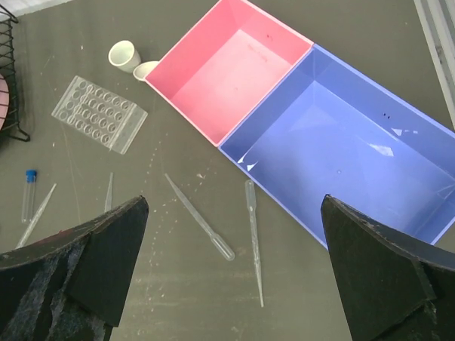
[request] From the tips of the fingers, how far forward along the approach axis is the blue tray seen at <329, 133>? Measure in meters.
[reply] Approximately 0.196 m.
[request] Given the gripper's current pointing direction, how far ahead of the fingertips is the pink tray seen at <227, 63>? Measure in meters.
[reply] Looks like 0.323 m.
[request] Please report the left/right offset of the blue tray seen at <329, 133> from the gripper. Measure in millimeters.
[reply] Should be 119 mm right.
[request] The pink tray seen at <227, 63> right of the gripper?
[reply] No
